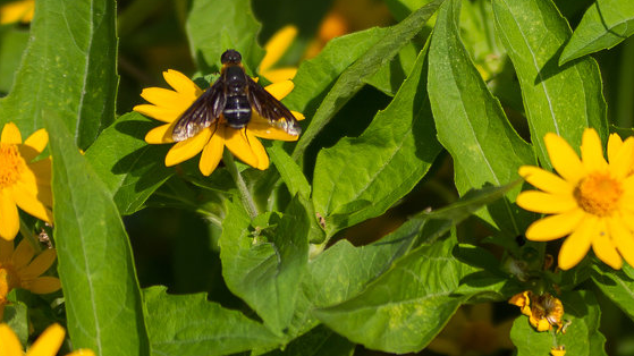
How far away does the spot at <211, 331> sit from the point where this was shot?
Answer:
roughly 9.2 in
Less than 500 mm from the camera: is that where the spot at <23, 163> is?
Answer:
yep
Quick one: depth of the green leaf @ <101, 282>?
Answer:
roughly 9.1 in
